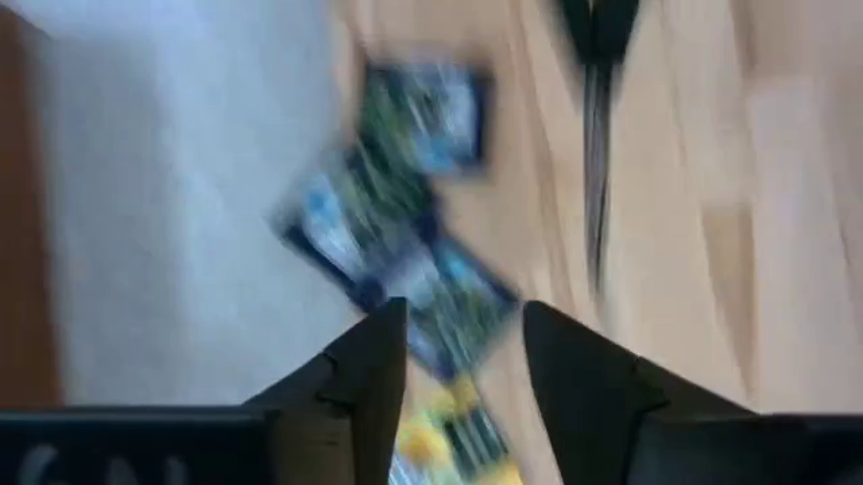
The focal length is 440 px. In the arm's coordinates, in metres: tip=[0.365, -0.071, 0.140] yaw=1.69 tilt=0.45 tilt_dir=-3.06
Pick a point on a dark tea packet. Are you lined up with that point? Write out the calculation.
Dark tea packet: at (426, 96)
Going straight down, the gripper lands at: (450, 305)
Gap right in the image ≈ -0.012 m
Gap up in the image ≈ 0.118 m
Image right, in the arm's axes = (cos(yaw), sin(yaw)) = (cos(1.69), sin(1.69)) = (-0.119, 0.993)
Image up, in the arm's axes = (-sin(yaw), cos(yaw)) = (-0.993, -0.119)
Move = gap right × image right + gap up × image up = -0.012 × (-0.119, 0.993) + 0.118 × (-0.993, -0.119) = (-0.116, -0.026) m
Goal = tip + move = (0.365, -0.071) + (-0.116, -0.026) = (0.249, -0.097) m
Distance to move = √((-0.116)² + (-0.026)²) = 0.119 m
Lined up (within 0.02 m)? 0.119 ≥ 0.02, so no
